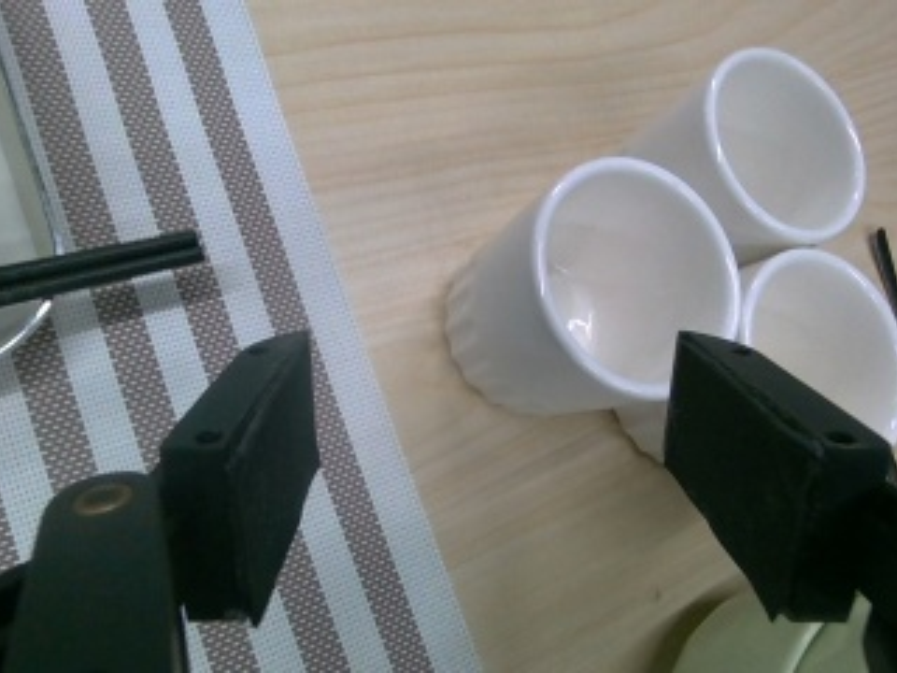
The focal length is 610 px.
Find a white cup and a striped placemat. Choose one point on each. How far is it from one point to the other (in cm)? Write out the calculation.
White cup: pixel (755, 138), depth ≈ 21.1 cm
Striped placemat: pixel (149, 107), depth ≈ 18.8 cm
Difference in the image plane ≈ 20.1 cm
Depth difference = 21.1 - 18.8 = 2.3 cm
Distance = √(difference in the image plane² + depth difference²) = √(20.1² + 2.3²) = 20.2 cm
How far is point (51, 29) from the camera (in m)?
0.183
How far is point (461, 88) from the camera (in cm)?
22.9
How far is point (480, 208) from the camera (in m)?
0.221
